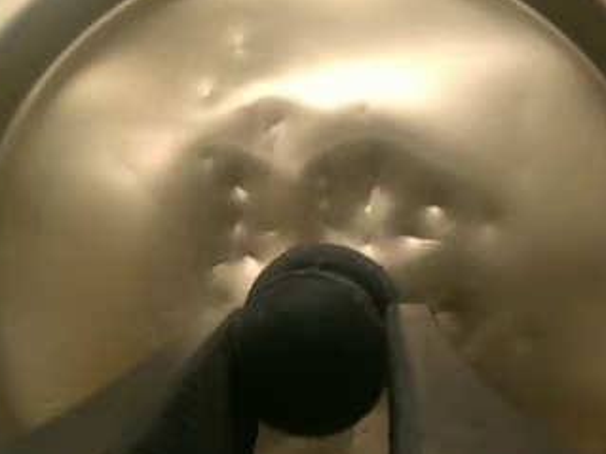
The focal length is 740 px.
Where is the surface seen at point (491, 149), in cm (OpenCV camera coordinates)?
(3.5, -1.5, 13.5)

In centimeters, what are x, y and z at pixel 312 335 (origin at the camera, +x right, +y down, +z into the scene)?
(0.2, 1.7, 12.0)

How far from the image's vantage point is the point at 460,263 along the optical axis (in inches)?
5.37

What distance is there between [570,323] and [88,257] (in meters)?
0.09

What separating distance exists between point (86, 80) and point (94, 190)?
21 millimetres

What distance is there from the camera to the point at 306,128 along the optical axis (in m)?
0.14

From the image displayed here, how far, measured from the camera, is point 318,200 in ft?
0.46

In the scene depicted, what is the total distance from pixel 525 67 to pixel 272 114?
0.05 metres

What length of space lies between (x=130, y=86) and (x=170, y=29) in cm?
1.3

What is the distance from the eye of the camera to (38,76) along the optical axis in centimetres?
14.7

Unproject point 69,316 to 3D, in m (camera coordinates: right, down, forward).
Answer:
(-0.045, 0.017, 0.153)

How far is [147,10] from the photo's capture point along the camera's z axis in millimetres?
145

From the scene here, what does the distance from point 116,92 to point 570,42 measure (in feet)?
0.28

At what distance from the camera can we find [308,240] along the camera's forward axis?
141mm

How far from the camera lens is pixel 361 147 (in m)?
0.14

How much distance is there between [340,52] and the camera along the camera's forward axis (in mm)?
139

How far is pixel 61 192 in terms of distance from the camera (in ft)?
0.49

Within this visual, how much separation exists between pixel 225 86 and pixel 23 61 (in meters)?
0.04
